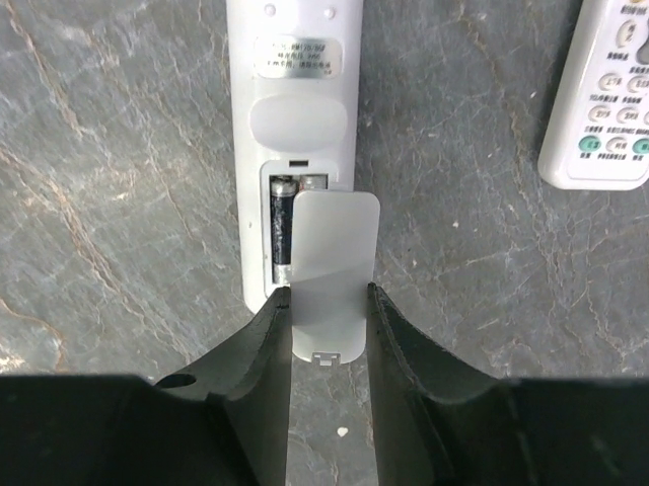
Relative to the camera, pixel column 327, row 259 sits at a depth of 15 cm.
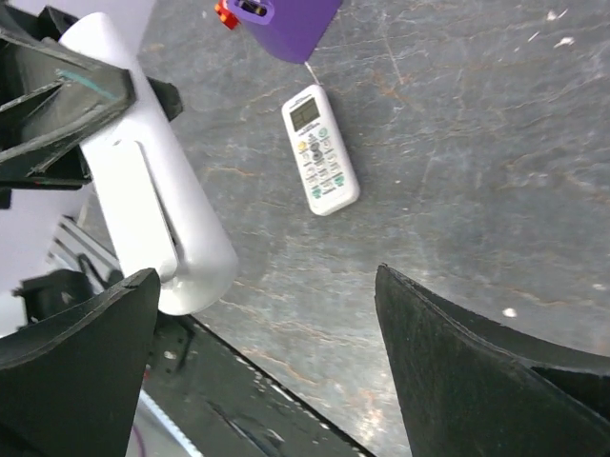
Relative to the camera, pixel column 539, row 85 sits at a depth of 32 cm.
